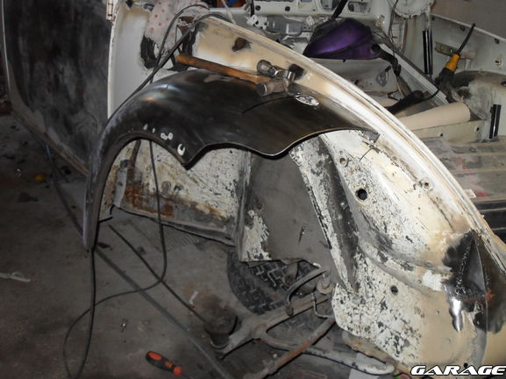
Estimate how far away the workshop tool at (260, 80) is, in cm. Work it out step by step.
Opposite edges: (188, 55), (292, 95)
Actual size across the line of sight ≈ 28.2 cm
Apparent size = √((292 − 188)² + (95 − 55)²) = 111 px
Focal length ≈ 570 px
Distance from the camera = focal length × actual size ÷ apparent size = 570 × 28.2 ÷ 111 = 144.8 cm
